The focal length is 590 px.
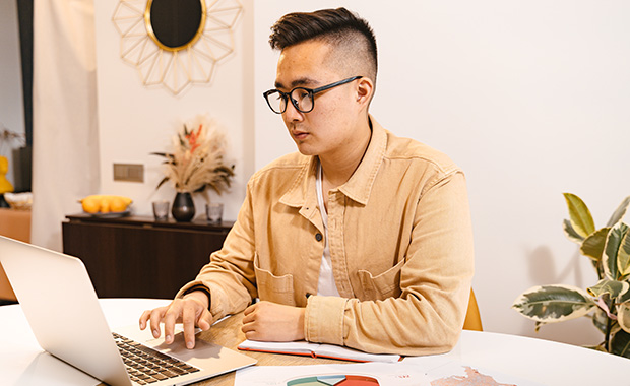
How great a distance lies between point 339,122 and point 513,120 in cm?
122

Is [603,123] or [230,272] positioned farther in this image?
[603,123]

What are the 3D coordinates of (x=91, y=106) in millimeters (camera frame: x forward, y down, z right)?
(3984, -582, -1495)

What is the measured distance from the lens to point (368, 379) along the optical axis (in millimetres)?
1049

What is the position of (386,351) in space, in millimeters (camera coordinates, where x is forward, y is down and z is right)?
(1187, 317, 143)

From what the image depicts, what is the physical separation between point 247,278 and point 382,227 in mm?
437

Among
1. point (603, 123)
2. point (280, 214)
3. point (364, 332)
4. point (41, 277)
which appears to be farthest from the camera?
point (603, 123)

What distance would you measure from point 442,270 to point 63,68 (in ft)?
11.0

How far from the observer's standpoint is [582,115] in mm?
2352

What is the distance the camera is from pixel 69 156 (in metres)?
3.90

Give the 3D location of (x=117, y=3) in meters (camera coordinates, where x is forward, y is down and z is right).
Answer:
(3.56, -1.14, -1.18)

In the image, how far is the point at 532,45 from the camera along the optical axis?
239 centimetres

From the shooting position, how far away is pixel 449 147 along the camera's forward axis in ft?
8.36

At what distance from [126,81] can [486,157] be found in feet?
7.31

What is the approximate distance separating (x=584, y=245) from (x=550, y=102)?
611 mm

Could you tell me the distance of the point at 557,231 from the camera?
2.41m

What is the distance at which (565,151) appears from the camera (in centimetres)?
238

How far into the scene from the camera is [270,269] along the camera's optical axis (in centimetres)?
163

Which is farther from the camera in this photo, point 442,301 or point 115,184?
point 115,184

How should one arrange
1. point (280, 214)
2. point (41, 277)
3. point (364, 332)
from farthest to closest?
point (280, 214) → point (364, 332) → point (41, 277)

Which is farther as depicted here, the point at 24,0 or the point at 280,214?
the point at 24,0

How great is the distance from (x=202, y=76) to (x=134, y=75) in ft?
1.64

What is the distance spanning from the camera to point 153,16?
3.45 m
